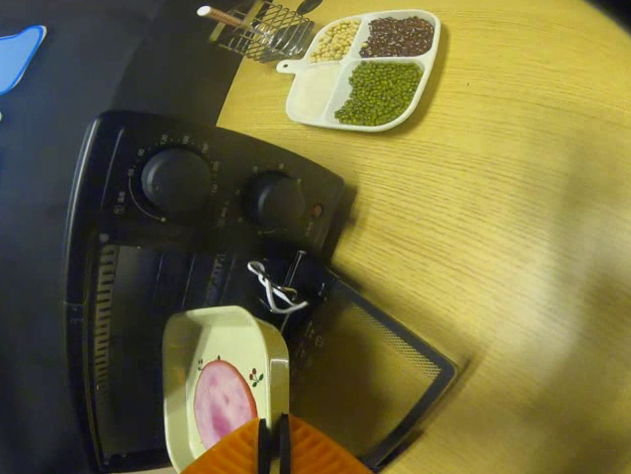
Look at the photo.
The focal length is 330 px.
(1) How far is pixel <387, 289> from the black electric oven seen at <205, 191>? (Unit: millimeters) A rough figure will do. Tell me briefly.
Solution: Approximately 140 mm.
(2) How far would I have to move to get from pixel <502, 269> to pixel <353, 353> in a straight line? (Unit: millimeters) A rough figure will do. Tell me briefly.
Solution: Around 106 mm.
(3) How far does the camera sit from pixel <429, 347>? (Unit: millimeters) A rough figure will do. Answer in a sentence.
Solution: That's 142 mm.
